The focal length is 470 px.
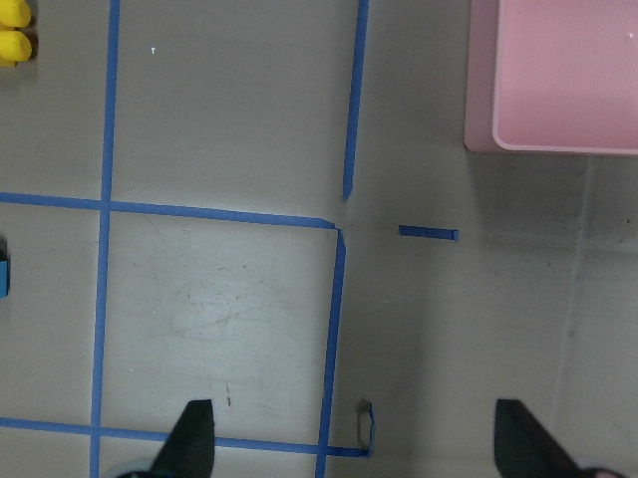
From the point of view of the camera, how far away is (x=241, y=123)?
1.475 feet

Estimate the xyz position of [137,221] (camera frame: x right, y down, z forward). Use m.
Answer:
(-0.190, -0.016, 0.465)

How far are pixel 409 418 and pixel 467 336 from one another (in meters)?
0.111

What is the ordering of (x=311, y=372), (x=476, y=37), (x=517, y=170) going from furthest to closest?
(x=311, y=372)
(x=517, y=170)
(x=476, y=37)

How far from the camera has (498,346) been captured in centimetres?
49.1

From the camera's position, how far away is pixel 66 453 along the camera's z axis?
0.504 meters

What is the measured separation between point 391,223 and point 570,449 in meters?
0.326

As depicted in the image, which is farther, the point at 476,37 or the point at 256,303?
the point at 256,303

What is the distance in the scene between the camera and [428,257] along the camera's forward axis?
473mm

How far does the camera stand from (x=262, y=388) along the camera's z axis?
0.498 metres

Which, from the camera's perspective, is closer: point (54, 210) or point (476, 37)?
point (476, 37)

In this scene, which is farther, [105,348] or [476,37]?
[105,348]

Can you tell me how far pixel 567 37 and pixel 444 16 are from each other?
11.8 centimetres

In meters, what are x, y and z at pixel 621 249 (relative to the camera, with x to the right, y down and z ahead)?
(0.299, 0.012, 0.473)

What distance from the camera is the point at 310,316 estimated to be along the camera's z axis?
48.3 cm

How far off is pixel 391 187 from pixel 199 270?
210 mm

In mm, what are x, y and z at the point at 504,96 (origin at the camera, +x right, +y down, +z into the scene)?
(169, -135, 444)

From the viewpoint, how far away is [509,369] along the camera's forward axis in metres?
0.497

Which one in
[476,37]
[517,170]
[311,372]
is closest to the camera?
[476,37]

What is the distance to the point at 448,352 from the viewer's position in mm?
492

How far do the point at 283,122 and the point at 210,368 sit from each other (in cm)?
26.6

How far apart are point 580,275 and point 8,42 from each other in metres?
0.592

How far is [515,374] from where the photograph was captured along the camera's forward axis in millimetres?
498
